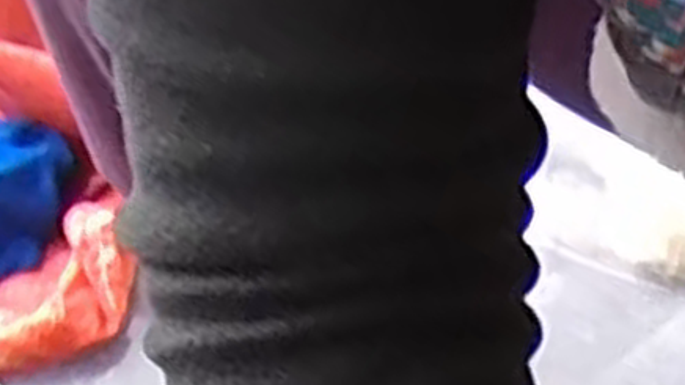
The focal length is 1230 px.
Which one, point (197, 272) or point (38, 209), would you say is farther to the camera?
point (38, 209)

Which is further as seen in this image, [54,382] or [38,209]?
[38,209]

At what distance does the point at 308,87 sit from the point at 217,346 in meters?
0.054

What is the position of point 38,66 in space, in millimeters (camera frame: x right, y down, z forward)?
(-203, -84, 821)

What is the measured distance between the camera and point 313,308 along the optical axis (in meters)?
0.240

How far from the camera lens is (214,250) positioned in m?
0.241

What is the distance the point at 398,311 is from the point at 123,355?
529 millimetres

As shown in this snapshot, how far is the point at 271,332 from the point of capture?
0.784 ft

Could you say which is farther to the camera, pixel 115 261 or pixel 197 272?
pixel 115 261

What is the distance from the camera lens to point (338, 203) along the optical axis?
0.789 ft

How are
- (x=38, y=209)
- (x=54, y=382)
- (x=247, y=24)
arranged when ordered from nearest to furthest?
1. (x=247, y=24)
2. (x=54, y=382)
3. (x=38, y=209)

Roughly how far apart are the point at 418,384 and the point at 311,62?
6.7 cm

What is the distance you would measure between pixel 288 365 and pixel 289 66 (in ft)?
0.188

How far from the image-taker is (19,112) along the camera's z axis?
0.870 meters

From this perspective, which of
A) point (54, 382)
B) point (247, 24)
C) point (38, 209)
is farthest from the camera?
point (38, 209)

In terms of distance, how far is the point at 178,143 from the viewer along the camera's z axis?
241 mm

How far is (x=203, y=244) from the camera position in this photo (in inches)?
9.51

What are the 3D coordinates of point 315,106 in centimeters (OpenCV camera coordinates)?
(-0.5, -1.7, 23.7)

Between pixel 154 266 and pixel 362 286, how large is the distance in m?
0.044

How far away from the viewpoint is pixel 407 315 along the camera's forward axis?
24.8 cm

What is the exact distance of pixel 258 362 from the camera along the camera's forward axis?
0.239 m

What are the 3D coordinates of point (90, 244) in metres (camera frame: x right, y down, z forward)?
(-0.159, 0.033, 0.775)
